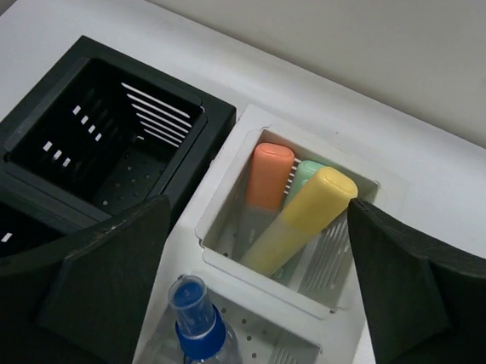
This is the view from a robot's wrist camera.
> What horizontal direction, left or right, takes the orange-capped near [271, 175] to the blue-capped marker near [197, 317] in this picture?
Left
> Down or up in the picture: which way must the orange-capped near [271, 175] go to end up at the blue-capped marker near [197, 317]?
Down
